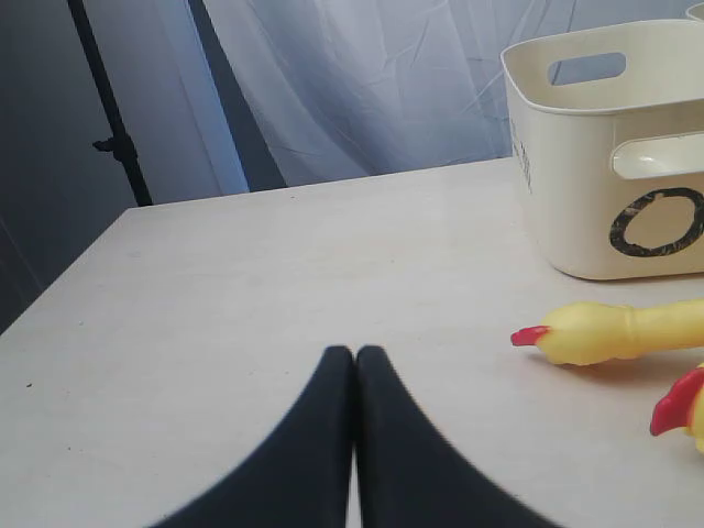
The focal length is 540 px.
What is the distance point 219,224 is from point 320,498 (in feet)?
2.009

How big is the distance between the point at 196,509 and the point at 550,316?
0.314 metres

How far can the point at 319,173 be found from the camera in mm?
979

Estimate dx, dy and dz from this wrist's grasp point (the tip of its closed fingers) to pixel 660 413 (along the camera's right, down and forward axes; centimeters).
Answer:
(15.3, 5.5, 15.4)

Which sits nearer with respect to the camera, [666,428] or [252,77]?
[666,428]

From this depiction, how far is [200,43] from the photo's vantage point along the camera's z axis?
89.8 centimetres

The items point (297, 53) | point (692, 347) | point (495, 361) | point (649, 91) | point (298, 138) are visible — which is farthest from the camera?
point (298, 138)

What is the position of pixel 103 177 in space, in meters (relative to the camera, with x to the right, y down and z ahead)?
(-0.484, -0.122, 1.072)

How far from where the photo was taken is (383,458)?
0.075 meters

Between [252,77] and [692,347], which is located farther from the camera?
[252,77]

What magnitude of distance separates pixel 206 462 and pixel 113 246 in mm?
392

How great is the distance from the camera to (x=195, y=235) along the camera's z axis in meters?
0.643

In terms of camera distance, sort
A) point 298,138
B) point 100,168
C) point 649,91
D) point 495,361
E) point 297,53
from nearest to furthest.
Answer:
point 495,361
point 649,91
point 297,53
point 298,138
point 100,168

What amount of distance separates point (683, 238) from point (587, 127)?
0.117 meters

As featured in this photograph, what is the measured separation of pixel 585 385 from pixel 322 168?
2.276ft

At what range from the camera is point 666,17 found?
27.21 inches

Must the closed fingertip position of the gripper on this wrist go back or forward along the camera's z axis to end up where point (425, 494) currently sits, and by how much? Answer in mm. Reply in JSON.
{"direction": "back", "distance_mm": 55}

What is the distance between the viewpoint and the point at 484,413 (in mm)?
339

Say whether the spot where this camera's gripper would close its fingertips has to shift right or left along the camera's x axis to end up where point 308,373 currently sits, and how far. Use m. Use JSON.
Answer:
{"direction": "left", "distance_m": 0.033}

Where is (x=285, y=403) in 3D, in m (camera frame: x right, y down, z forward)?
(-0.045, 0.113, 0.376)

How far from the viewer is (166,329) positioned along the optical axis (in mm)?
482

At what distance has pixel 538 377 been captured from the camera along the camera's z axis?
35.5cm

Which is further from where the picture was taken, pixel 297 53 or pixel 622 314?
pixel 297 53

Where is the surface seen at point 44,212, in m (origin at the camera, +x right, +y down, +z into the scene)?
(-0.635, -0.056, 1.135)

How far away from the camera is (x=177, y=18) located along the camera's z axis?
2.901 ft

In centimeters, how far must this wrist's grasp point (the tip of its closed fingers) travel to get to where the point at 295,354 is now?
30.9

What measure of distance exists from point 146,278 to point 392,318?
283 millimetres
